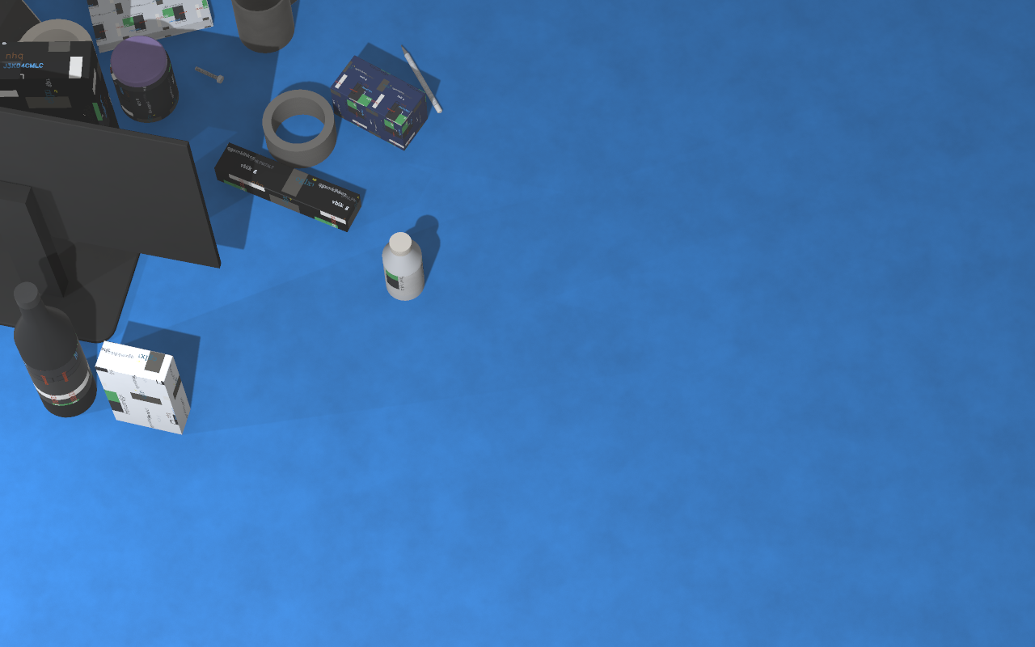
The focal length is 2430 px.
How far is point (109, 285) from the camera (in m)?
3.354
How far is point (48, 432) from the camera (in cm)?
327.0
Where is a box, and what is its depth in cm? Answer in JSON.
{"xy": [288, 187], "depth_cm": 338.8}
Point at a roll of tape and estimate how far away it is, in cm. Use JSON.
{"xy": [293, 107], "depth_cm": 346.2}
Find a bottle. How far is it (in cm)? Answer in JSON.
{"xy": [403, 267], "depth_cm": 326.8}
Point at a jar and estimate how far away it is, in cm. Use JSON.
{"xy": [144, 79], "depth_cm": 338.1}
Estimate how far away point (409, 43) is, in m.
3.532
